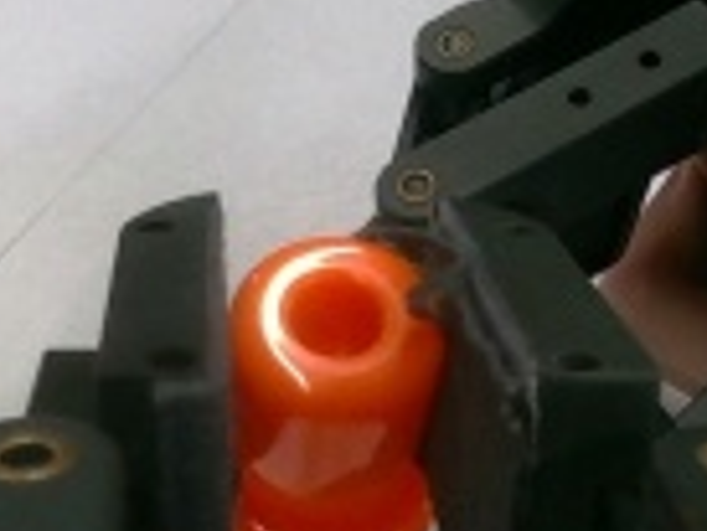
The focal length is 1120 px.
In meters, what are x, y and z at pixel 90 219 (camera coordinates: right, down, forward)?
(-0.058, -0.010, 0.243)

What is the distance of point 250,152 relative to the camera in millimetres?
279

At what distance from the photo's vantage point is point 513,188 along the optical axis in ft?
0.472

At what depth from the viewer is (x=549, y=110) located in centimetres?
14.4

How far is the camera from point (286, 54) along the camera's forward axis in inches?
12.58

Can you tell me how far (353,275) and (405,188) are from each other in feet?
0.163

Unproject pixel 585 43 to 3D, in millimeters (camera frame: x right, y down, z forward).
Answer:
(30, -29, 157)

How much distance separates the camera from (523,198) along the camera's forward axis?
14.6 centimetres

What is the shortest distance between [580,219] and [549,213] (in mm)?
16

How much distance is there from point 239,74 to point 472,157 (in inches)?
6.73

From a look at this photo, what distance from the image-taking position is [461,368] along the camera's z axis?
0.089m

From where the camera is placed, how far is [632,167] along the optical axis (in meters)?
0.153

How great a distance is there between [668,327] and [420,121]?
0.059 meters

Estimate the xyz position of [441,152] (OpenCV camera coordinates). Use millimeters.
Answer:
(10, -14, 144)

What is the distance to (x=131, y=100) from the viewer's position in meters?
0.281

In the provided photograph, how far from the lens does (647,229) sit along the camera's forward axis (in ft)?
0.636
